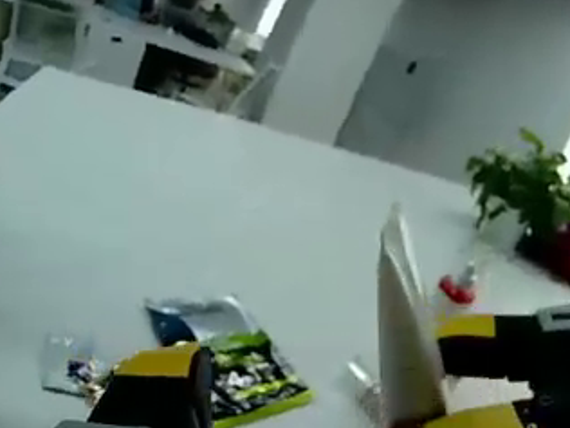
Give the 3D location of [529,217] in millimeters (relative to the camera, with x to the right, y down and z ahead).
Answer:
(680, 23, 920)

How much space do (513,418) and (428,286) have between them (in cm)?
57.4

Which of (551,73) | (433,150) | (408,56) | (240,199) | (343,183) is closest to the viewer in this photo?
(240,199)

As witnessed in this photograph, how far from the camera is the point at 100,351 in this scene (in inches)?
12.02

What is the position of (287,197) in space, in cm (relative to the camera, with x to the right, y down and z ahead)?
(0.5, -3.3, 78.8)

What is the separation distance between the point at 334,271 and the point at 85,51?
7.113ft

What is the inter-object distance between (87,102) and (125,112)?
0.105m

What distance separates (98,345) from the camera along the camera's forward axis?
12.18 inches

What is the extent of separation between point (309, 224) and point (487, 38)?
2.967 m

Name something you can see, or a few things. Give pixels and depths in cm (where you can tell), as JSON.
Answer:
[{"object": "small clear packet", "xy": [67, 363]}, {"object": "potted plant", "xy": [536, 199], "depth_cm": 90.2}, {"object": "blue-topped packet", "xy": [192, 324], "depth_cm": 38.1}, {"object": "broad white bench", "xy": [154, 214], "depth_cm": 54.2}, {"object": "small red-capped bottle", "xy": [459, 284], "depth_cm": 36.5}, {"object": "green sachet", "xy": [249, 380], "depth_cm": 34.3}]

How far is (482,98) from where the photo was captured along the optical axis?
8.824 ft

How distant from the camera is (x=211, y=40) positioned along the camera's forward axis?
2.851m

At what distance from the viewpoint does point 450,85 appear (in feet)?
9.795

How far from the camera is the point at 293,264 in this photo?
1.859 ft

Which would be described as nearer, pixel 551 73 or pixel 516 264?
pixel 516 264

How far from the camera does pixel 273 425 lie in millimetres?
305

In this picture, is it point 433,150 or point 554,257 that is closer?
point 554,257

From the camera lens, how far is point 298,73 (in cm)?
289.7
